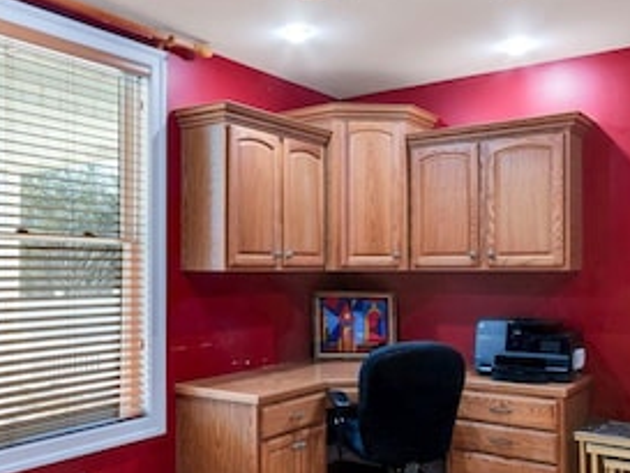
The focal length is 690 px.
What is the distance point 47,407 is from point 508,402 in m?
2.25

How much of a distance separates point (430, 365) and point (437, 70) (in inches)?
76.1

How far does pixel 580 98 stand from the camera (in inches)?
157

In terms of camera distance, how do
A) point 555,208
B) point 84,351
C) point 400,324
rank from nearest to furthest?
1. point 84,351
2. point 555,208
3. point 400,324

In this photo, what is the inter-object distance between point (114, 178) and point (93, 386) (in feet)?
3.27

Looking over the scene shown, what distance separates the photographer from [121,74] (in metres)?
3.32

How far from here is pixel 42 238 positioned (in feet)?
9.56

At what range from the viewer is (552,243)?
368 cm

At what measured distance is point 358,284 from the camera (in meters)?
4.69

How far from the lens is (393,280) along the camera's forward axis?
4.55 meters

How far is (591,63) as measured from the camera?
13.0 feet

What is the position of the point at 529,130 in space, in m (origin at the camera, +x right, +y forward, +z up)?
(1.12, 3.75, 0.56)

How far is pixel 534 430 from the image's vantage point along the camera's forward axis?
348cm

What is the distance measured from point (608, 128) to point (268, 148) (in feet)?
6.10

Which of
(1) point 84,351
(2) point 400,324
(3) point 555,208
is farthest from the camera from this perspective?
(2) point 400,324

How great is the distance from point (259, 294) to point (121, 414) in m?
1.13

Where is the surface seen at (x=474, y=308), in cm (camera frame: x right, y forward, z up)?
(95, 422, -44)

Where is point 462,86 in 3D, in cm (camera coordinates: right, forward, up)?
(91, 439, 93)

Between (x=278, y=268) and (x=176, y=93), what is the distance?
108 centimetres

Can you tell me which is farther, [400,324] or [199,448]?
[400,324]

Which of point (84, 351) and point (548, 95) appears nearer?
point (84, 351)

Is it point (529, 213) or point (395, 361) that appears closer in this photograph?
point (395, 361)

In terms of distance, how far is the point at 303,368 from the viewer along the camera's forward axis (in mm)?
4090
